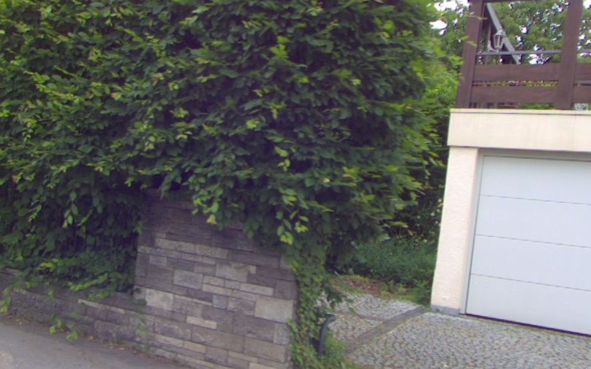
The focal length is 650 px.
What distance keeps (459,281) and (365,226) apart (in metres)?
5.60

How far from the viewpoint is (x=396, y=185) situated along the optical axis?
519cm

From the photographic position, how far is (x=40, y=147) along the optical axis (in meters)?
5.20

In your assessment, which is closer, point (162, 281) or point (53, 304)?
point (162, 281)

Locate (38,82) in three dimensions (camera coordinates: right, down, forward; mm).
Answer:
(-2103, -808, 5223)

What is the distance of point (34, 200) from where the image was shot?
5.63 m

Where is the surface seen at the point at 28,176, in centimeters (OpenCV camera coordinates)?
(-230, -7, 544)

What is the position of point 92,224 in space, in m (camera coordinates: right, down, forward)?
(-1.95, 0.36, 6.09)

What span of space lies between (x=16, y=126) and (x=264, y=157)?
2432 millimetres

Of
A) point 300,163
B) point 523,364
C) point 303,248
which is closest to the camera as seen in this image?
point 300,163

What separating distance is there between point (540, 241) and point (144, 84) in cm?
723

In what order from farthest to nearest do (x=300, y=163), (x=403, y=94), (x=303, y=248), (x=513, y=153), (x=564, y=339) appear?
1. (x=513, y=153)
2. (x=564, y=339)
3. (x=403, y=94)
4. (x=303, y=248)
5. (x=300, y=163)

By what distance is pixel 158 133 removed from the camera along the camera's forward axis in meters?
4.87

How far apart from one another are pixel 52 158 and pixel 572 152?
7581mm

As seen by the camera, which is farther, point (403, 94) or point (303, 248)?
point (403, 94)

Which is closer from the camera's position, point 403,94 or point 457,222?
point 403,94

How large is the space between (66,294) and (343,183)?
2.98 metres

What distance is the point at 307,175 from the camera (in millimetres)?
4764

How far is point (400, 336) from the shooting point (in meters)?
8.16

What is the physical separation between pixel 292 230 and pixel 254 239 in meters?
0.33

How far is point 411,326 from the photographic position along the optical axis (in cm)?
890

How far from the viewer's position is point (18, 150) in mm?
5505

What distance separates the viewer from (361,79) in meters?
4.71
